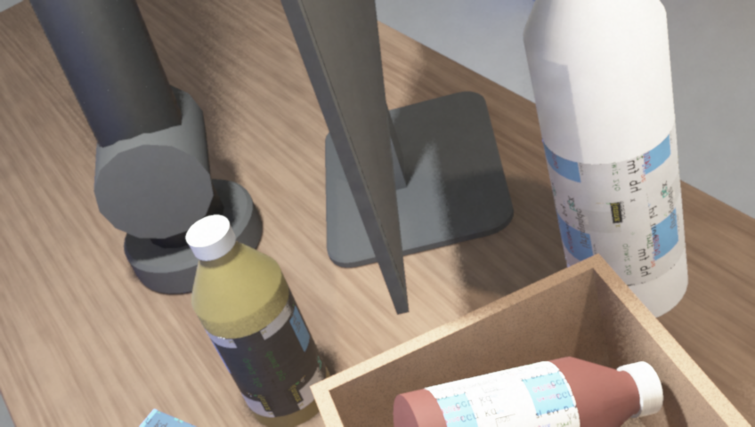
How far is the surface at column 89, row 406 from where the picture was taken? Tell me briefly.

Somewhere near 0.79m.

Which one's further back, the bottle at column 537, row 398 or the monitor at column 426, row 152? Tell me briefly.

It would be the monitor.

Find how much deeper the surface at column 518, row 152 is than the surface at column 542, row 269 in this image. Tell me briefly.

Something like 0.12m.

